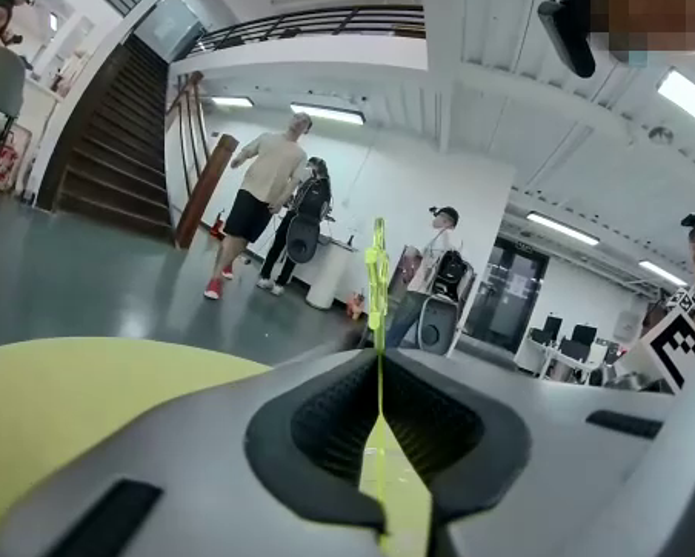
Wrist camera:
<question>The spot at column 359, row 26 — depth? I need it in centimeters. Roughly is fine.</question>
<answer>roughly 173 cm</answer>
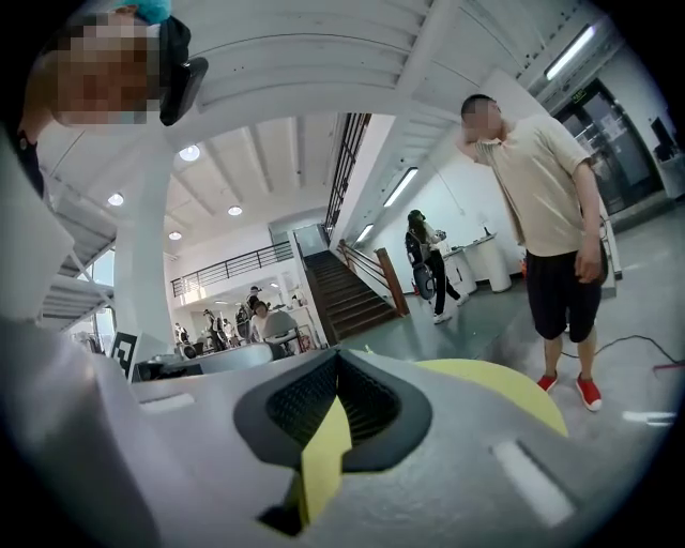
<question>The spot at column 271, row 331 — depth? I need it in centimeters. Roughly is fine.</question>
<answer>roughly 175 cm</answer>
